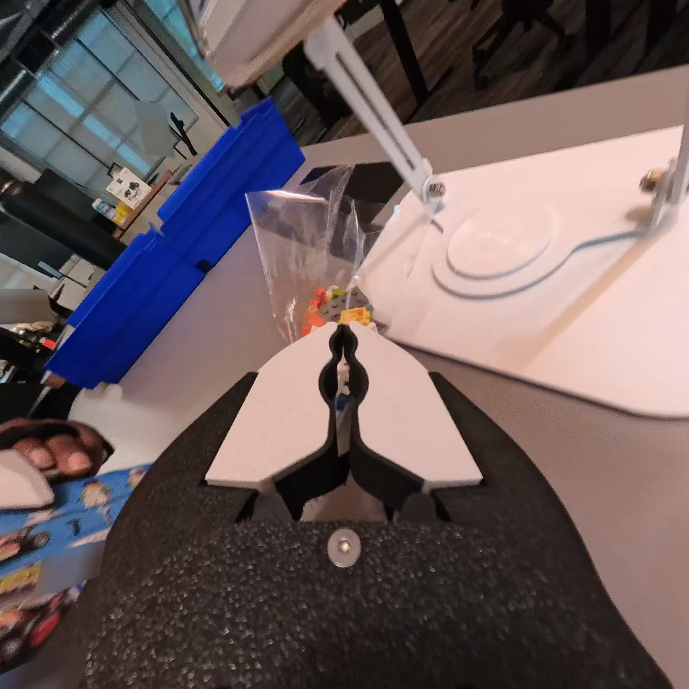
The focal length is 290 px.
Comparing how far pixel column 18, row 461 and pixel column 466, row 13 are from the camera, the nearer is pixel column 18, row 461.
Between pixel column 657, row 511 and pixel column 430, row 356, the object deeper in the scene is pixel column 430, row 356.
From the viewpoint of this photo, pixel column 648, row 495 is 10.5 centimetres away.
